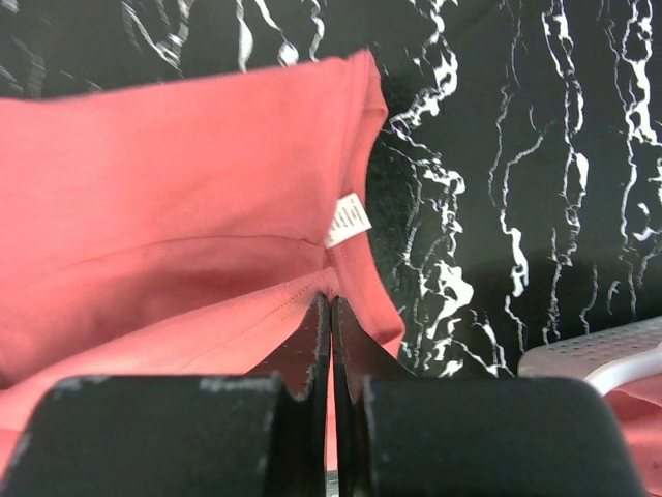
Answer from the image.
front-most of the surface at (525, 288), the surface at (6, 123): surface at (6, 123)
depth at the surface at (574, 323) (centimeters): 32
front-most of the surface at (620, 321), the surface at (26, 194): surface at (26, 194)
